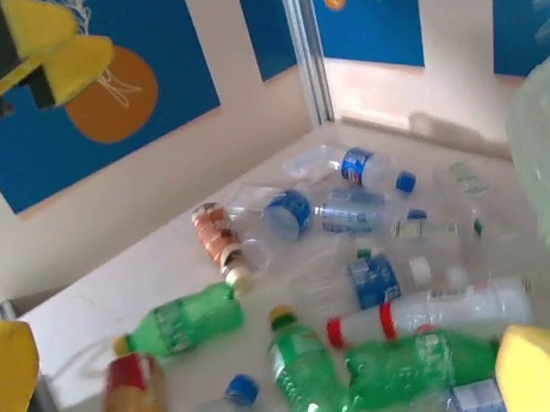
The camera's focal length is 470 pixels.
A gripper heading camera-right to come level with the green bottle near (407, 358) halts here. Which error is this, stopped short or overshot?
stopped short

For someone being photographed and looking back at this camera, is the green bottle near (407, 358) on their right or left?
left

